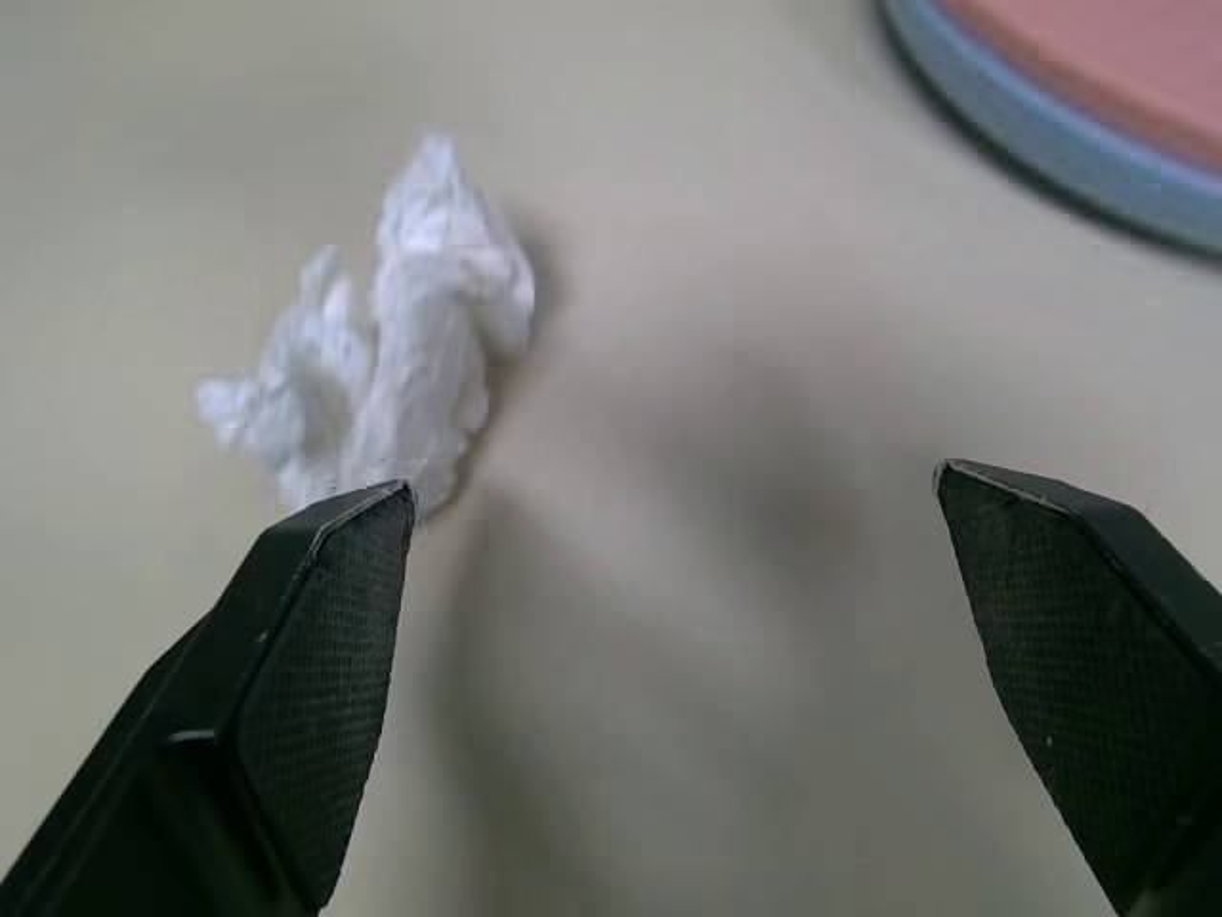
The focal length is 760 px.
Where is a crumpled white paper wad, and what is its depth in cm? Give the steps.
Location: (382, 375)
Edge pixels: (279, 493), (511, 229)
Size in pixels = √((511 - 279)² + (493 - 229)²) = 351 px
Actual size ≈ 5.7 cm
Distance = focal length · actual size / size in pixels = 760 · 5.7 / 351 = 12.3 cm
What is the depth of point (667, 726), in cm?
11.0
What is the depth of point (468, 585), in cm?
11.9
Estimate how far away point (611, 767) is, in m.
0.107
